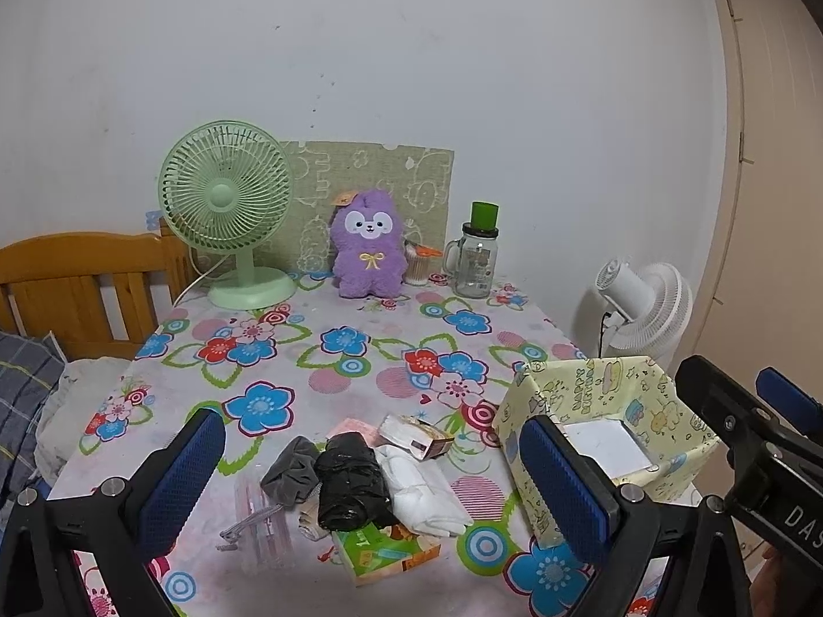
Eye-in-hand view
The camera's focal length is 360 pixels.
**Question:** If this picture were projected onto a screen, which side would the green fan located at (223, 179) be on for the audience in front: right or left?
**Answer:** Left

**Question:** Would a computed width ratio of the grey cloth located at (291, 478) over the purple plush toy located at (371, 262) below one be a mistake?
**Answer:** No

**Question:** In the sentence 'the grey cloth located at (291, 478) is ___ than the purple plush toy located at (371, 262)', which word makes the sentence true, bigger or smaller?
**Answer:** Smaller

